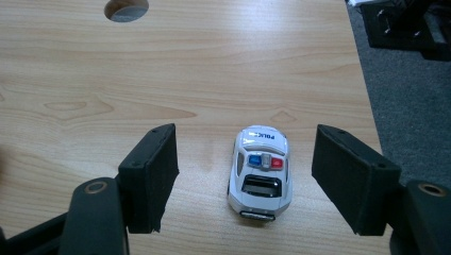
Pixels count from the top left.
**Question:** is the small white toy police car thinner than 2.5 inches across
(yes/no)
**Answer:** Yes

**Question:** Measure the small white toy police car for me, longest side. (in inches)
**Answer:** 2.6 inches

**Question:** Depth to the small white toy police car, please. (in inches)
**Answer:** 5.5 inches

